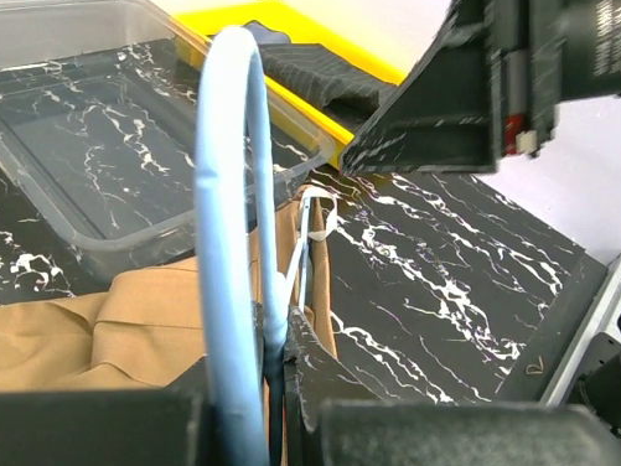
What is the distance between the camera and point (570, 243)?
0.683 meters

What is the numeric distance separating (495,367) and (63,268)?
0.428m

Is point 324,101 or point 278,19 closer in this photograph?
point 324,101

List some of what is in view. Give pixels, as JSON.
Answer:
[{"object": "light-blue hanger", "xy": [227, 203]}]

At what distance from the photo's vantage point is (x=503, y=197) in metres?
0.722

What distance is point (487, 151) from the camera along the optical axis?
0.243m

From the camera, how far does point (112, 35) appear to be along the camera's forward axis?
71.0cm

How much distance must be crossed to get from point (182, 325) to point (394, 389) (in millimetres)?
203

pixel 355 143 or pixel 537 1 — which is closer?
pixel 537 1

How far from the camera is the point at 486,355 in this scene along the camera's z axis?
1.625 ft

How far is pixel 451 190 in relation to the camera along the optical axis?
2.287 feet

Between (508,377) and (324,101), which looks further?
(324,101)

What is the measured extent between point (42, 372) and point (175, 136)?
0.354 meters

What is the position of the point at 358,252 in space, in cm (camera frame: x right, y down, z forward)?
(5.4, 2.2, 55.3)

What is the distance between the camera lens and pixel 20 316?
1.237 feet

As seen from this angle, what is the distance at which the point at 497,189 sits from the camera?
73.8 centimetres

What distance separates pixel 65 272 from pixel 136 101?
0.307 meters

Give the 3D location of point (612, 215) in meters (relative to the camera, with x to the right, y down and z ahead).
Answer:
(0.426, -0.025, 0.702)
